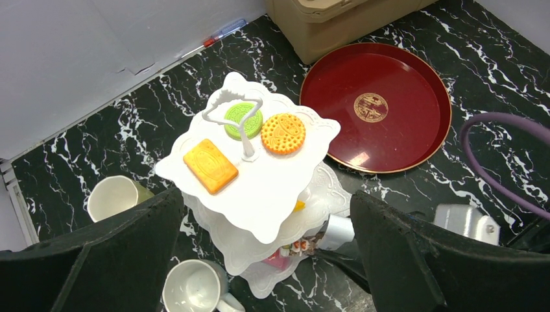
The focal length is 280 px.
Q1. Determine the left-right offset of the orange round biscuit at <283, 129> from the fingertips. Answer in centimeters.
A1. right: 1.7

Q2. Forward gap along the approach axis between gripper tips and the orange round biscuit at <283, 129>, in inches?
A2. 5.2

